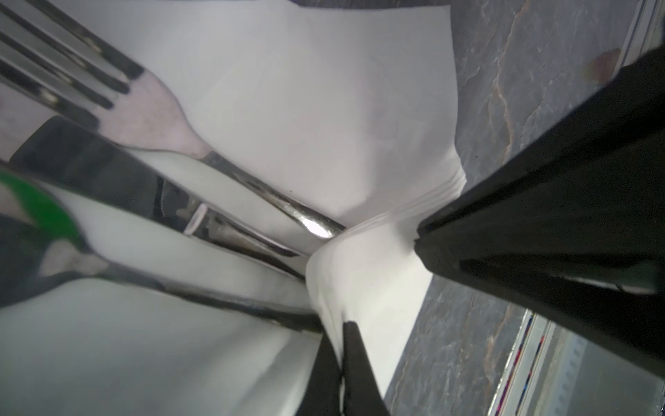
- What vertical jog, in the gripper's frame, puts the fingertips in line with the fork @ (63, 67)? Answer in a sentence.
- In gripper coordinates, the vertical correction needed to align with the fork @ (63, 67) is 9 centimeters up.
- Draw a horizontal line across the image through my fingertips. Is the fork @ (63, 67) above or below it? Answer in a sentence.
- The fork @ (63, 67) appears above the fingertips in the image.
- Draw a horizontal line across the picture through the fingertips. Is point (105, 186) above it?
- Yes.
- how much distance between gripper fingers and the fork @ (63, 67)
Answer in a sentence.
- From the end effector fingertips to the fork @ (63, 67) it is 12 centimeters.
